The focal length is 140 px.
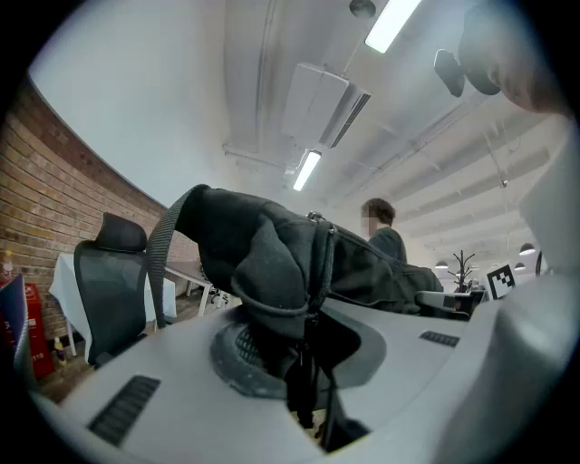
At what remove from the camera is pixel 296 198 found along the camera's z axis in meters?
3.89

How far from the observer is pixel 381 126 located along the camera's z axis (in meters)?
1.51

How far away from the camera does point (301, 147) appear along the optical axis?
1.66 meters

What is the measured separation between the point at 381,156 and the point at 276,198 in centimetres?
275.1

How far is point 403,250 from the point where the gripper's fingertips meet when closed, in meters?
0.77

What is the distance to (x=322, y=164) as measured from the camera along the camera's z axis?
8.514 feet

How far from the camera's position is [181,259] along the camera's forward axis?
74.58 inches

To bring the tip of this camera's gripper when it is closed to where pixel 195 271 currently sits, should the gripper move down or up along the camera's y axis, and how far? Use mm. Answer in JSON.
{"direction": "down", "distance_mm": 538}

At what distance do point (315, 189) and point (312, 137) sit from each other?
2068mm

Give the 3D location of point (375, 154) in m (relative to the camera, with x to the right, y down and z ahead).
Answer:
(1.526, -1.341, 2.014)

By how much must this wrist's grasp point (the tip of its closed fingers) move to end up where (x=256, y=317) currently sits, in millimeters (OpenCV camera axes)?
(-26, -5, -43)

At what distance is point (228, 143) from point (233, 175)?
820 millimetres

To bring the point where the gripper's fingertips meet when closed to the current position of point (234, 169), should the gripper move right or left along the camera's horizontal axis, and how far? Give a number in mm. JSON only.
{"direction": "left", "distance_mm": 1182}

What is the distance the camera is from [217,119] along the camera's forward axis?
1388 millimetres

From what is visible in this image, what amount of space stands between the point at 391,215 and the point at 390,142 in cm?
181.3

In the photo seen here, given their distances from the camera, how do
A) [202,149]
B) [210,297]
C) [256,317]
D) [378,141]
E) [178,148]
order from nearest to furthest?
[256,317] → [178,148] → [202,149] → [378,141] → [210,297]

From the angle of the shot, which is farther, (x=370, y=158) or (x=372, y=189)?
(x=372, y=189)

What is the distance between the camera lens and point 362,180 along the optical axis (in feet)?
8.41

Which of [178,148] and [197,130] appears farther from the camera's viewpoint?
[197,130]

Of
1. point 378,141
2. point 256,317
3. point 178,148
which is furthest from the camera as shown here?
point 378,141

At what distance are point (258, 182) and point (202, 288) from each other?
2959 mm

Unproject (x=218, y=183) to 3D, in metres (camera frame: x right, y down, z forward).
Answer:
(-1.272, -0.844, 2.250)

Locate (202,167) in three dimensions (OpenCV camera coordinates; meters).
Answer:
(-1.177, -0.855, 1.585)

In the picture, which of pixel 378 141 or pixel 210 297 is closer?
pixel 378 141

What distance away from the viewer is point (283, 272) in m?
0.08

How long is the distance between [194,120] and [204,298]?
2016 millimetres

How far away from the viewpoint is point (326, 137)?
58.44 inches
